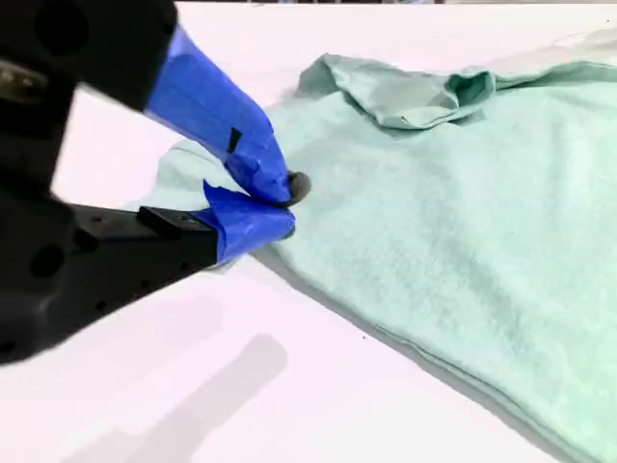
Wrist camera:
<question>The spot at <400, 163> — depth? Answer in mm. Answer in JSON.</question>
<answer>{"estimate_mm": 220}</answer>
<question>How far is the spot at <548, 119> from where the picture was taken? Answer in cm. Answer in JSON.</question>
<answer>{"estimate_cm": 23.9}</answer>
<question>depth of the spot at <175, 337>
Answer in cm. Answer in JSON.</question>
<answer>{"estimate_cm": 14.2}</answer>
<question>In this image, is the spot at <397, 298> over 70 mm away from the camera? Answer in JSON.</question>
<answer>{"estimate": true}</answer>
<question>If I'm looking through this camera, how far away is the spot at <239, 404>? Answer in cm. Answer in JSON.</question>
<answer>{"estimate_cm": 11.9}</answer>
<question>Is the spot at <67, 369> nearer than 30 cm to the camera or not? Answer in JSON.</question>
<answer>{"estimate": true}</answer>
